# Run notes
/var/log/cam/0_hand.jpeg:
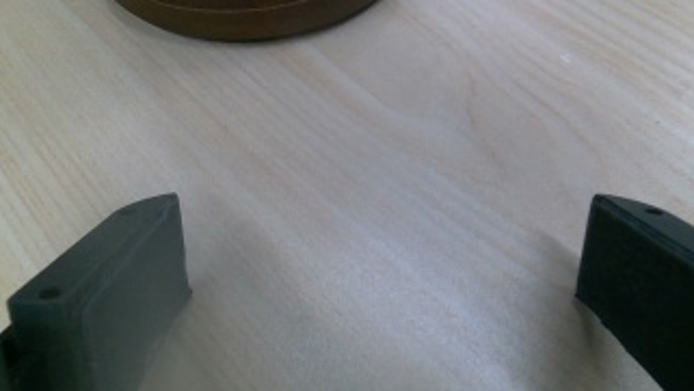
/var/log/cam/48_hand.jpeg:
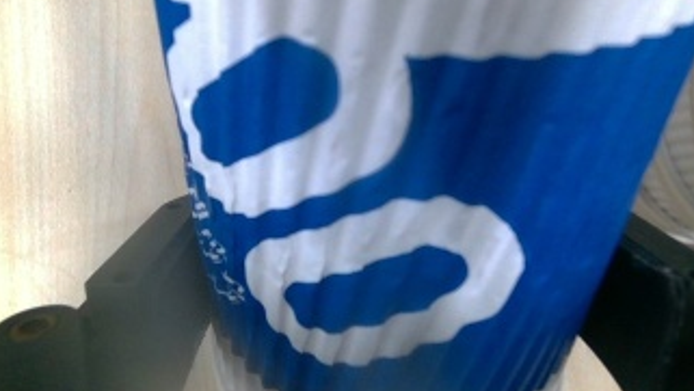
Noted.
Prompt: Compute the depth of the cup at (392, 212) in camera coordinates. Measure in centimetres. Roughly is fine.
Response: 5

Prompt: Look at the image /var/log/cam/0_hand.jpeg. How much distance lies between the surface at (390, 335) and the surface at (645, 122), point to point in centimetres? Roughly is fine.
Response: 9

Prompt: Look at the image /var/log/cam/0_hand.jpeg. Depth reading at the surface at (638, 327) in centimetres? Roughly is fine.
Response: 8

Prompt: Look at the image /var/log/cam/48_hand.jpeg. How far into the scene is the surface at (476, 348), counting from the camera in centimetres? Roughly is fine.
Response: 6

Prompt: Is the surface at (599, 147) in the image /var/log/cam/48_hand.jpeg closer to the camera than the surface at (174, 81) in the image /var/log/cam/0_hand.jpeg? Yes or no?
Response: Yes.

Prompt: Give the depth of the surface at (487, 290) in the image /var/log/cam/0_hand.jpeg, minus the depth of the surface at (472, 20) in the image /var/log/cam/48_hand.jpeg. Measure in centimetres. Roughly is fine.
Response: 6

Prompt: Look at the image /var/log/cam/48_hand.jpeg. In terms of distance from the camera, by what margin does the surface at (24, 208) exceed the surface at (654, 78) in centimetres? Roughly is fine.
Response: 12

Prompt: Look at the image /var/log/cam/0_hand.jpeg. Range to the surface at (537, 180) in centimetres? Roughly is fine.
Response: 11

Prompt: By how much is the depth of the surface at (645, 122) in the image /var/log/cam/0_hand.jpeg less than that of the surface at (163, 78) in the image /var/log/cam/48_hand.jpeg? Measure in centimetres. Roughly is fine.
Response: 4

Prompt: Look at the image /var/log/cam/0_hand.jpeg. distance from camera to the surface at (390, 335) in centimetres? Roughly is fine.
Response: 10

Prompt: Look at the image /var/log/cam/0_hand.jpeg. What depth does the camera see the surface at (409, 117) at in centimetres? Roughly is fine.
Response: 12

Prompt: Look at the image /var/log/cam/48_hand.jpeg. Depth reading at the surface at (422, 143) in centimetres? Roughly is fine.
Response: 5

